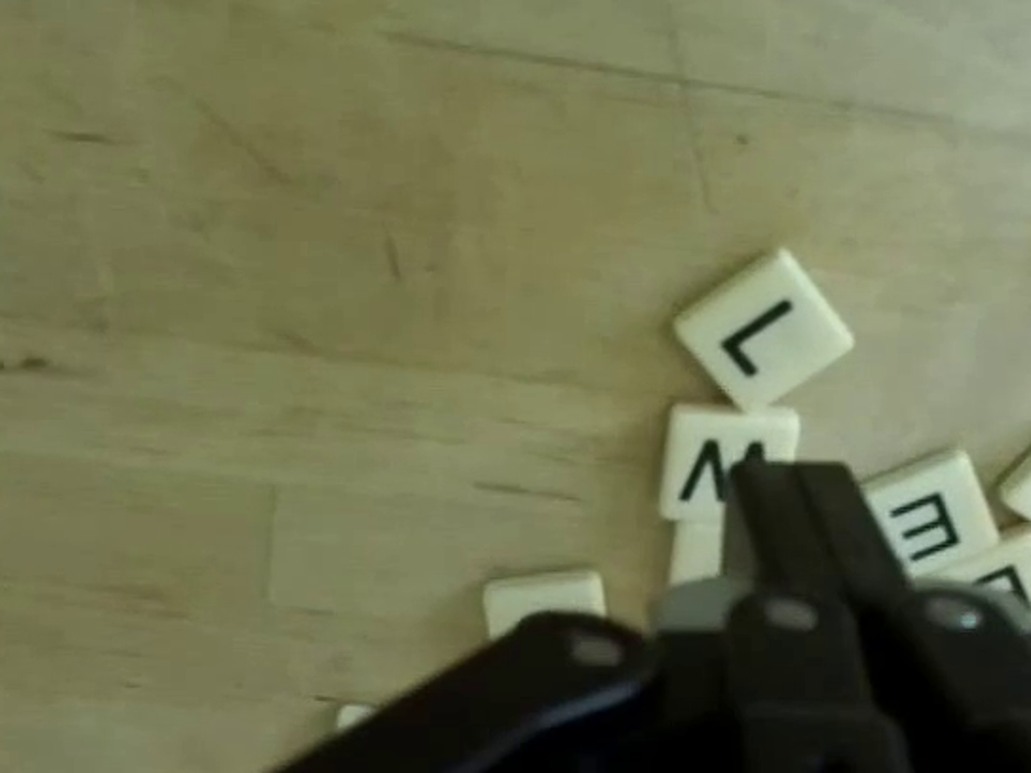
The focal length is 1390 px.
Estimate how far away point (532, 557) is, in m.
0.217
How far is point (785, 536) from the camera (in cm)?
14.5
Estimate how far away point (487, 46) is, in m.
0.174
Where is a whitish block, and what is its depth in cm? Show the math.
Position in the image: (760, 329)
Edge pixels: (708, 372), (820, 293)
Size in the image = √((820 − 708)² + (372 − 293)²) = 137 px
Real size ≈ 1.9 cm
Depth = focal length × real size / size in the image = 1390 × 1.9 / 137 = 19.3 cm
